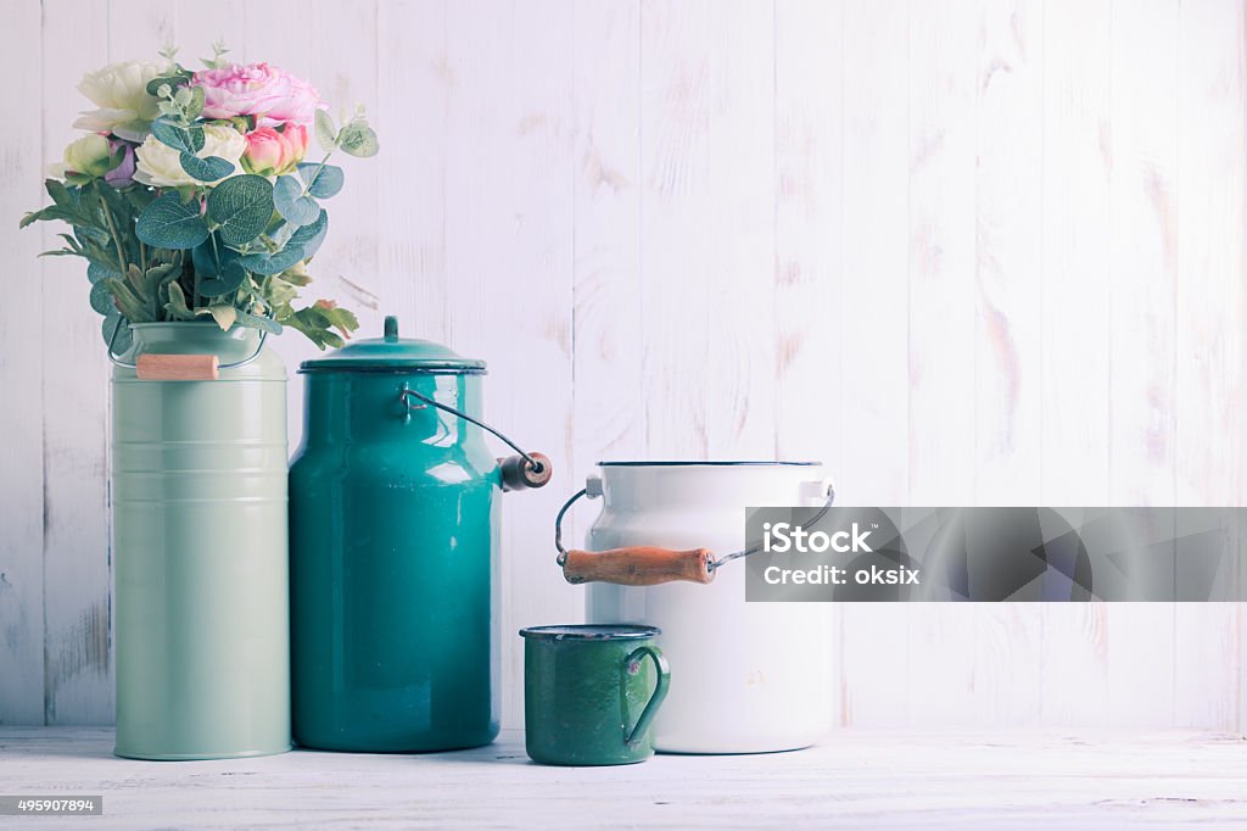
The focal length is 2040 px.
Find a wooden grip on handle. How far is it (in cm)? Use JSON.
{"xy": [638, 565], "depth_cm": 124.6}
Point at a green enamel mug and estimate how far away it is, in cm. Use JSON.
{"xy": [591, 692], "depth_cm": 121.9}
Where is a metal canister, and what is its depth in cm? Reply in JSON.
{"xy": [199, 542], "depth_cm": 123.0}
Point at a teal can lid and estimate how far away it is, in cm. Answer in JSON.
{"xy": [395, 356], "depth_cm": 127.7}
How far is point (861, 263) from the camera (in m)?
1.45
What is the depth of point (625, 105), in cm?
143.9
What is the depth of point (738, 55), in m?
1.44
